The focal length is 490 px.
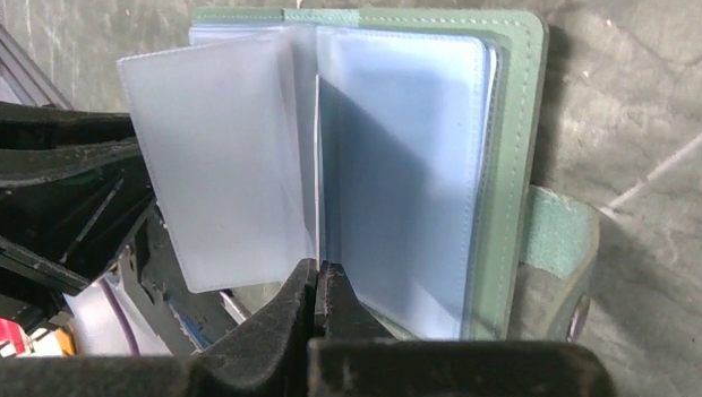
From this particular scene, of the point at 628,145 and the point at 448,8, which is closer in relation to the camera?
the point at 628,145

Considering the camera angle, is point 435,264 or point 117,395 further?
point 435,264

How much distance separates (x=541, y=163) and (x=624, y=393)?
6.2cm

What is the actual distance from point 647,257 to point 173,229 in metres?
0.153

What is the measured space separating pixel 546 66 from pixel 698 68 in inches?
1.19

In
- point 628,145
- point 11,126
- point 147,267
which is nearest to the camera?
point 628,145

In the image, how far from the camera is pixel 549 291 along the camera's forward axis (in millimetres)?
130

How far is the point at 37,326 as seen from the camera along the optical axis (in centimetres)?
19.4

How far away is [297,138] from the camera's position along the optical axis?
17.7cm

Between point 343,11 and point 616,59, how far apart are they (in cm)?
8.2

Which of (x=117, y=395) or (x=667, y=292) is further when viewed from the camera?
(x=667, y=292)

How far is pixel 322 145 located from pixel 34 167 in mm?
102

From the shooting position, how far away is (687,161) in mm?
101

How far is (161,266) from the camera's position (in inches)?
13.64

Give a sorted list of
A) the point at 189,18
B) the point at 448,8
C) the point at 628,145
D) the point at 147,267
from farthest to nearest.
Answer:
the point at 147,267 > the point at 189,18 > the point at 448,8 > the point at 628,145

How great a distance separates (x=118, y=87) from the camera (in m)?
0.322

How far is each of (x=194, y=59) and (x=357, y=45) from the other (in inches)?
2.21

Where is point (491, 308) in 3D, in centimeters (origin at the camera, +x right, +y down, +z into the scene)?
(3.9, 3.1, 13.7)

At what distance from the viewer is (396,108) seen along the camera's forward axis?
142 mm

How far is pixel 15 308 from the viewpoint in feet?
0.604

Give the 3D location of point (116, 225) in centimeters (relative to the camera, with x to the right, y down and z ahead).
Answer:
(-10.5, 1.2, 21.7)

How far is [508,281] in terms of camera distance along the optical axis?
130mm

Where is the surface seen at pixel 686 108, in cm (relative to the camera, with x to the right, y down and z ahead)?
(6.7, -1.8, 9.9)
